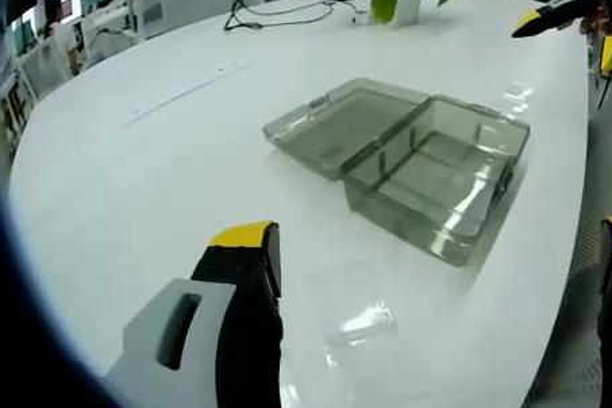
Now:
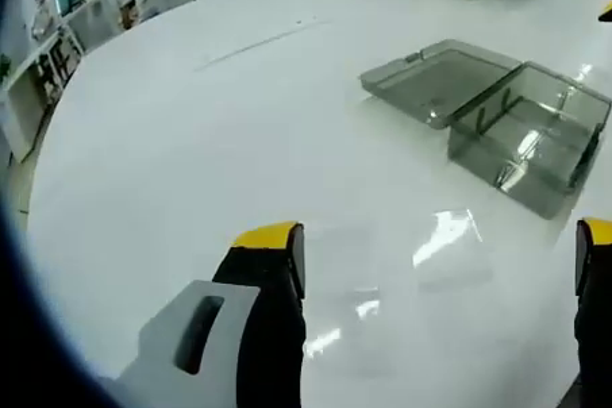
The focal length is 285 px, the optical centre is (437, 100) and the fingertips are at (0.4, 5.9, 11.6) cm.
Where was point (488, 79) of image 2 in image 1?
[393, 118]
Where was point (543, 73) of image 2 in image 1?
[453, 105]
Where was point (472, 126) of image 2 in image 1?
[368, 175]
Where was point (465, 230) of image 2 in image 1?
[367, 285]
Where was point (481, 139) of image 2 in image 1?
[384, 186]
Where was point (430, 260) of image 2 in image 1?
[333, 315]
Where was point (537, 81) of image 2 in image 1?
[447, 114]
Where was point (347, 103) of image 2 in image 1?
[254, 156]
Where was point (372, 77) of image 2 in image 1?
[275, 128]
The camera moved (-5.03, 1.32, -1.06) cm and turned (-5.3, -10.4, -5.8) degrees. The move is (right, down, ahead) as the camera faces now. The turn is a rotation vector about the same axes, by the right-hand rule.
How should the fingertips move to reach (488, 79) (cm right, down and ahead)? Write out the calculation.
Match in image 1: (393, 118)
Lens distortion: small
With the camera's turn undone = (393, 118) rotated by (5.3, 10.4, 5.8) degrees = (445, 90)
Shift in x = 445 - 488 = -43 px
Pixels from centre = 445 - 437 = 8 px
Depth = (focal length * move right - pixels from centre * move ahead) / shift = (285 * (-5.03) - 8 * (-1.06)) / (-43) = (-1433.55 - (-8.48)) / (-43) = -1425.07 / (-43) = 33.1 cm
Right of the camera = (x - centre x) * depth / focal length = (488 - 437) * 33.1 / 285 = 5.9 cm
Down from the camera = (y - centre y) * depth / focal length = (79 - 100) * 33.1 / 285 = -2.4 cm
Offset = (right, down, depth) - fingertips = (5.9, -2.4, 33.1) - (0.4, 5.9, 11.6) = (5.5, -8.3, 21.5) cm
Is that point where the fingertips would close? no
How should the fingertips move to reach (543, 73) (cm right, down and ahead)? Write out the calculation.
Match in image 1: (453, 105)
Lens distortion: too large to triangulate
Depth ≈ 32.0 cm
Right of the camera ≈ 12.6 cm
Down from the camera ≈ -3.1 cm
Offset = (right, down, depth) - fingertips = (12.6, -3.1, 32.0) - (0.4, 5.9, 11.6) = (12.2, -9.0, 20.4) cm
Is that point where the fingertips would close? no
